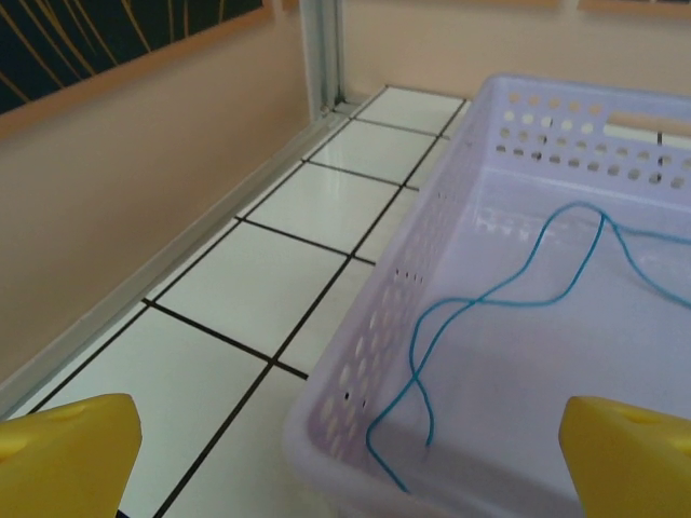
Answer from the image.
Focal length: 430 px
1. Depth reading at the lilac basket @ (356,368)?
17.5 cm
2. Camera-to-surface at (19,286) range?
27.9 cm
3. Would you say the surface at (488,203) lies more than 71 cm from where the camera is? (yes/no)
no
4. Distance of the surface at (315,348) from the lens?
25.4 cm
5. Between the surface at (200,452) and the surface at (326,460), which is further from where the shot was taken?
the surface at (200,452)
6. What distance separates the surface at (259,467) from the camera?
20.4 cm
7. Is the surface at (168,66) out past 60 cm from the camera? (yes/no)
no
8. distance the surface at (168,66) and the surface at (200,452)
29.6 cm
